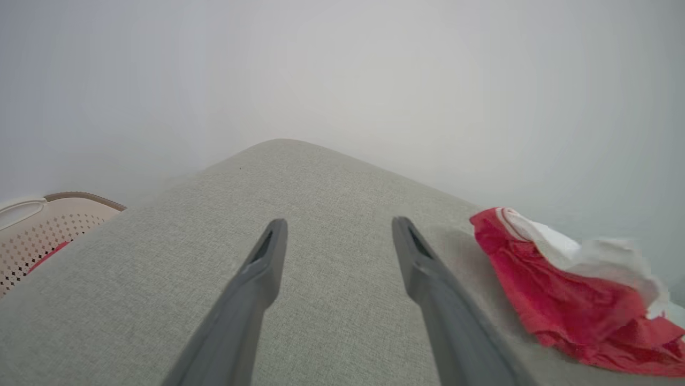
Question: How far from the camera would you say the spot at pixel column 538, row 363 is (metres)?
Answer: 0.233 metres

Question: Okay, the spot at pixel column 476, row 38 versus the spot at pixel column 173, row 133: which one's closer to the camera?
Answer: The spot at pixel column 476, row 38

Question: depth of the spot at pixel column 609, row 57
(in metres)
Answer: 0.465 metres

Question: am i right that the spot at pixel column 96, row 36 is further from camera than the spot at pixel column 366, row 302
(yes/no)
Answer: Yes

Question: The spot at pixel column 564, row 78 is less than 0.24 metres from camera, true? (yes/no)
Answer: No

